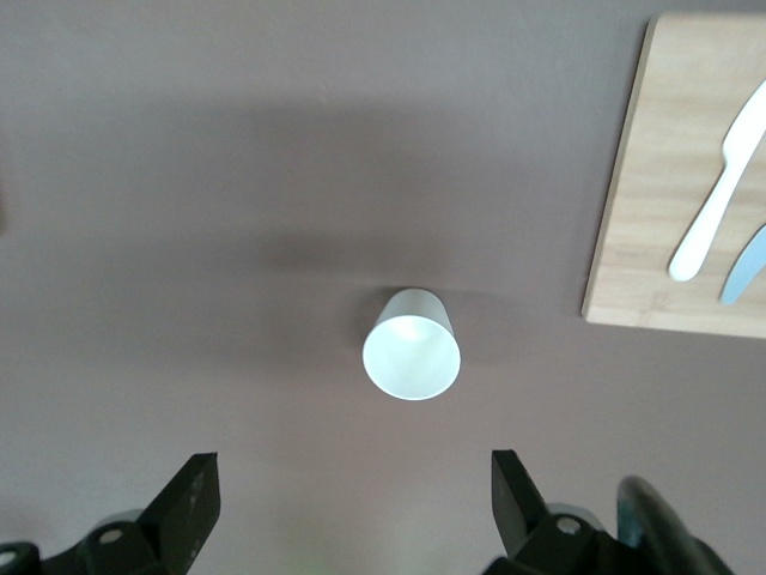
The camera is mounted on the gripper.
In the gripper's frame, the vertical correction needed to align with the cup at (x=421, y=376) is 40 mm down.
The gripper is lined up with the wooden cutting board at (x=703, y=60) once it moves 236 mm to the right and 201 mm up.
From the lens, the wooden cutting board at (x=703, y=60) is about 323 mm away.
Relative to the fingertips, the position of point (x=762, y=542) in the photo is lower.
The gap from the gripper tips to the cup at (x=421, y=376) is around 230 mm.
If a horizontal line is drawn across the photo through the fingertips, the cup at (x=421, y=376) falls above it.
